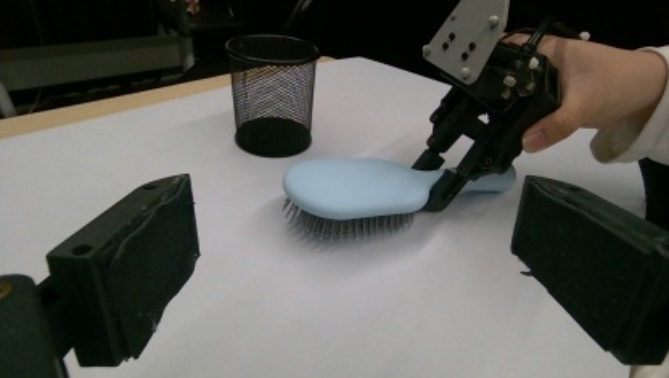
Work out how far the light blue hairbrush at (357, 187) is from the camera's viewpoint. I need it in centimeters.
about 26.3 cm
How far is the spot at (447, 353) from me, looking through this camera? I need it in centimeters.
about 20.3 cm
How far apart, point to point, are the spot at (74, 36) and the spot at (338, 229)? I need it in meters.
about 1.781 m
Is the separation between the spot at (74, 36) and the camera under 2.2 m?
yes
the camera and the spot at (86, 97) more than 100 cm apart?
yes
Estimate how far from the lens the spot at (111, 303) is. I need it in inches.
about 2.4 in
